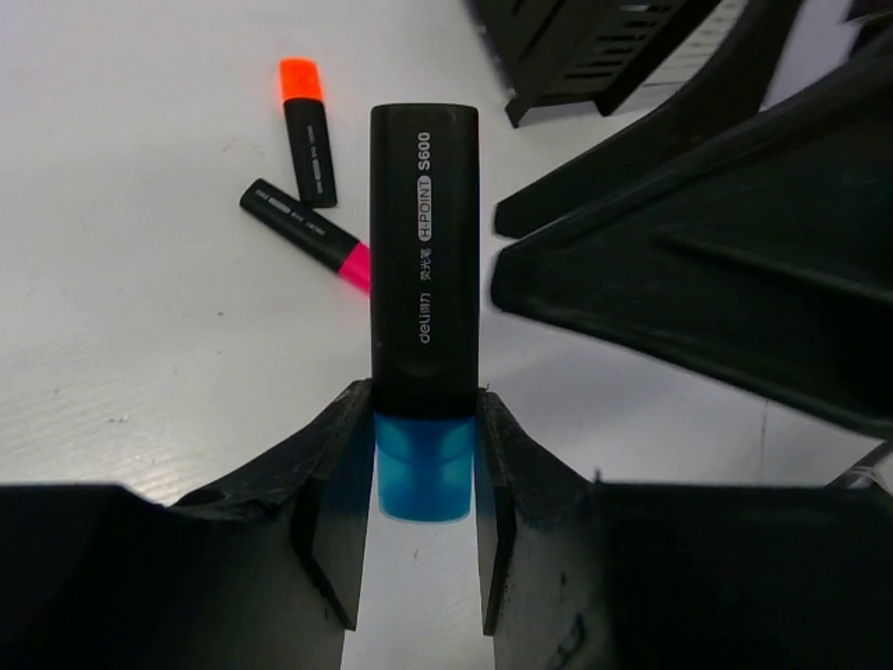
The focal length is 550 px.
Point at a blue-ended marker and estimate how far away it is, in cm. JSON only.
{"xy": [426, 173], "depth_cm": 11.9}
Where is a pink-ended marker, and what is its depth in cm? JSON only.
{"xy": [274, 208], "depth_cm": 32.9}
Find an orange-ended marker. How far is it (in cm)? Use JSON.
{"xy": [302, 90], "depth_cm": 35.7}
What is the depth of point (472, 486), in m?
0.081
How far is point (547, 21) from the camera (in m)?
0.384
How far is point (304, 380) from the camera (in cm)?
31.8
